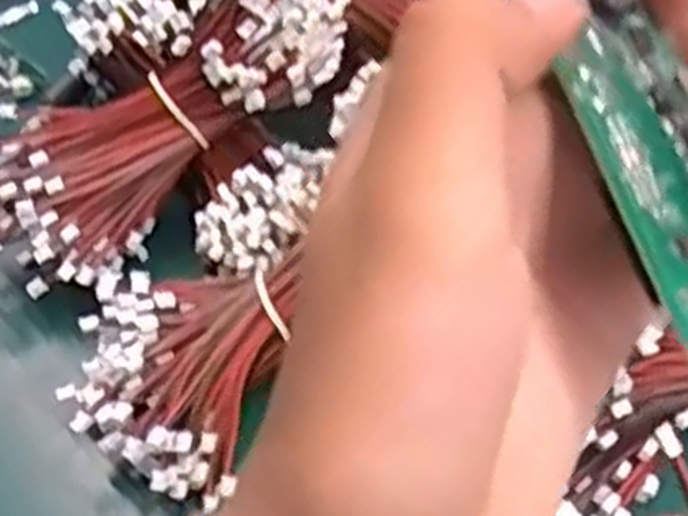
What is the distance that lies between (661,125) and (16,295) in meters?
0.36

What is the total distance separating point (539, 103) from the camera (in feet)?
0.55

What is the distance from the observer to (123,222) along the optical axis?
0.44 meters

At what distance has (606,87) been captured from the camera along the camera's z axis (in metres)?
0.17

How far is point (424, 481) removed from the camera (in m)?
0.14

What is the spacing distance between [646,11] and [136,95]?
30.3 cm

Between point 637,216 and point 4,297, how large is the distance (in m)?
0.36

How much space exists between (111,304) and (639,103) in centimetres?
29.0

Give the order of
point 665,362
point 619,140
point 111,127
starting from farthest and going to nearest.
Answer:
1. point 111,127
2. point 665,362
3. point 619,140

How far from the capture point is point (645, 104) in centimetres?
16.9

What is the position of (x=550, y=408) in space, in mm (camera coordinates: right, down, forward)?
(34, 25, 176)

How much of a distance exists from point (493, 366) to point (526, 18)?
0.05 m

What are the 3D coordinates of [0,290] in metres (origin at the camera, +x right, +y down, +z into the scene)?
(-0.151, 0.014, 0.467)

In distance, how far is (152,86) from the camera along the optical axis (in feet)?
1.46

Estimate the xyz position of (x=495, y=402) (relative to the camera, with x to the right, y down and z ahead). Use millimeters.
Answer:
(21, 20, 148)

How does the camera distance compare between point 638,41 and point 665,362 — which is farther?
point 665,362

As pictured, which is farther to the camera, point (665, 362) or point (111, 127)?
point (111, 127)

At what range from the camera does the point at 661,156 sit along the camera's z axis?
6.54 inches

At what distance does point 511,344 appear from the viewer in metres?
0.15

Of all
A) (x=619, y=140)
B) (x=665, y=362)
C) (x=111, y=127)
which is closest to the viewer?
(x=619, y=140)

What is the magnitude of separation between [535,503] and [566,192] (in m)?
0.05

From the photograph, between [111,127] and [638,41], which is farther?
[111,127]

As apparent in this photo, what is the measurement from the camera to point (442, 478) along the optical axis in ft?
0.47
